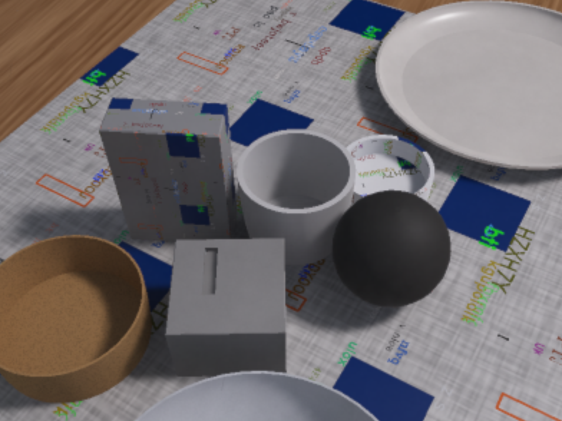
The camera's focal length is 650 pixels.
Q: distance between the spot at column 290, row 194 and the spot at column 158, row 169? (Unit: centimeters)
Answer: 10.5
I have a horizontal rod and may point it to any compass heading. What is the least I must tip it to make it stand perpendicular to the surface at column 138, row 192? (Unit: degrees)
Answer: 0
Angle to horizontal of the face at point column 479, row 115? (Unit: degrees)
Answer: 0
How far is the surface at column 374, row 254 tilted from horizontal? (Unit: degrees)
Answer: 49
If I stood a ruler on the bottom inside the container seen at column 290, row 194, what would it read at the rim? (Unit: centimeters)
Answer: 5.1
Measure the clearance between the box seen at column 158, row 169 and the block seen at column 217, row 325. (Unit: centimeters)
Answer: 3.1
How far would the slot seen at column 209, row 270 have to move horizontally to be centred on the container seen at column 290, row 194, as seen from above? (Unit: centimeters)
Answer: 8.3
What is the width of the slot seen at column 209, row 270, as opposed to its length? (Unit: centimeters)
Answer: 0.7
